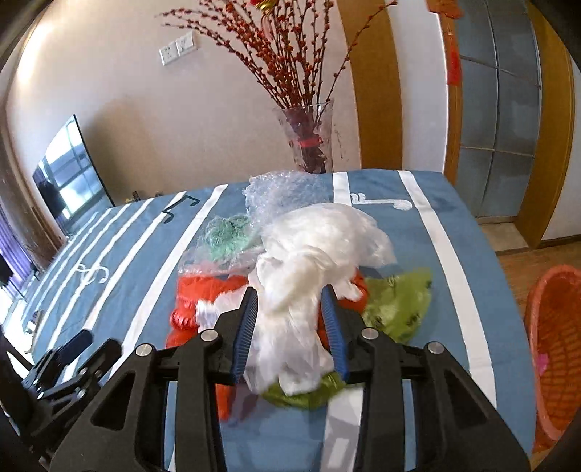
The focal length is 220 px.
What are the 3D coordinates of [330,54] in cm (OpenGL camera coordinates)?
(13.0, 58.4, -53.7)

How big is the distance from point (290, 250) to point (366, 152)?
705mm

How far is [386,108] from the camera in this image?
61.5cm

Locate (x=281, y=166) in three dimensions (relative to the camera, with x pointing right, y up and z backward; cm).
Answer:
(-3.4, 27.5, -85.7)

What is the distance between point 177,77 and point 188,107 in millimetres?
144

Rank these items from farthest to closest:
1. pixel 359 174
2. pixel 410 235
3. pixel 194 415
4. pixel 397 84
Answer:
1. pixel 397 84
2. pixel 359 174
3. pixel 410 235
4. pixel 194 415

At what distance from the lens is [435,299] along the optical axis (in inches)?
7.54

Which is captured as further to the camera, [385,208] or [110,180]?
[110,180]

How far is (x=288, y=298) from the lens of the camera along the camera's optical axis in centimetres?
14.4

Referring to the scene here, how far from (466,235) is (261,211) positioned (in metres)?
0.276

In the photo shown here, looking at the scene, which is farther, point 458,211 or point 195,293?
point 458,211

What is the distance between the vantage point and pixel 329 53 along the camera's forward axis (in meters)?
0.535

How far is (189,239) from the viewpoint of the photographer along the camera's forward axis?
0.359 metres

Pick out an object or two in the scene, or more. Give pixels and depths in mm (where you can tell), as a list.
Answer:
- light green bag (399, 301): 188 mm
- orange plastic basket (556, 345)
- white bag (311, 254): 161 mm

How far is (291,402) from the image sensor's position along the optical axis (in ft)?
0.465

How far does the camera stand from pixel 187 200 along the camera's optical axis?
19.02 inches

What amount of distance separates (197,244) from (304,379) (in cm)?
27.6

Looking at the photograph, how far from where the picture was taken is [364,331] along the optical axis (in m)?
0.075
